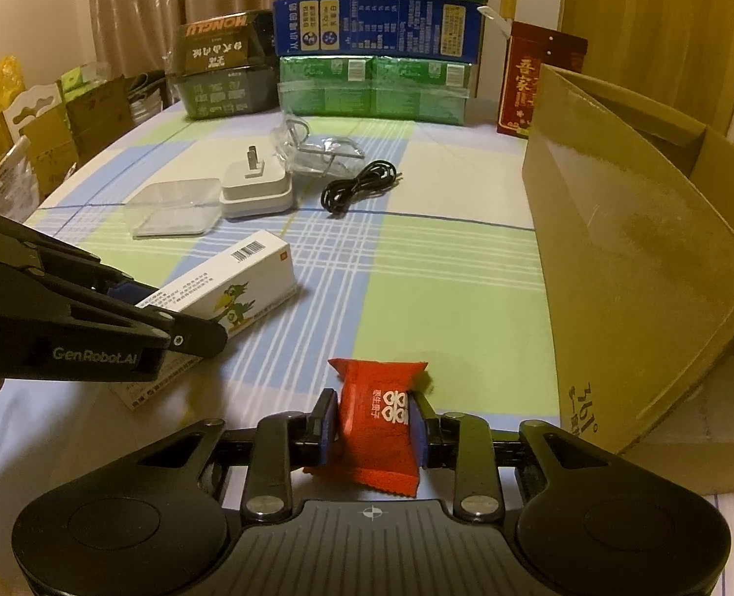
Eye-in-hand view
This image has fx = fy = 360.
the point at (548, 134) camera depth = 245 millimetres
the point at (645, 207) camera depth = 99 millimetres
the point at (127, 118) camera depth = 1055 millimetres
the point at (91, 468) camera depth = 132 millimetres
